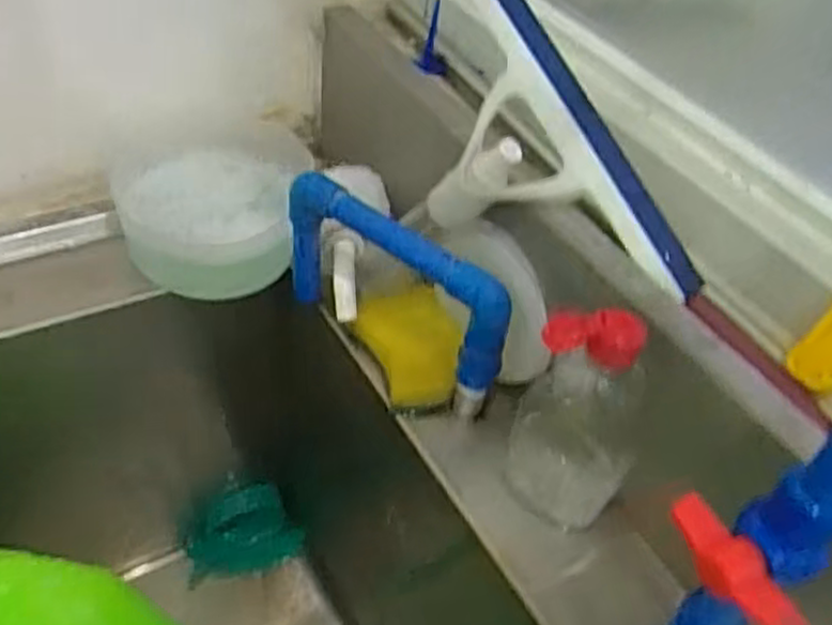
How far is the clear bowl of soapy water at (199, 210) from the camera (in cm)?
62.6
